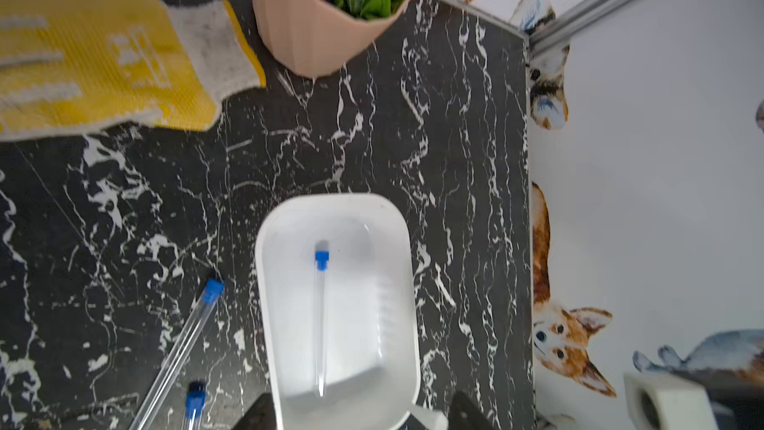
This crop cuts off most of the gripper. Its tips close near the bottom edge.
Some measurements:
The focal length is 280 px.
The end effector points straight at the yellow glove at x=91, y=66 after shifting 8.6 in to the left and 4.2 in up.
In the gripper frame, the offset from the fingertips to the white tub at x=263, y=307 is 3.4 in to the left, 2.5 in down and 5.3 in forward.
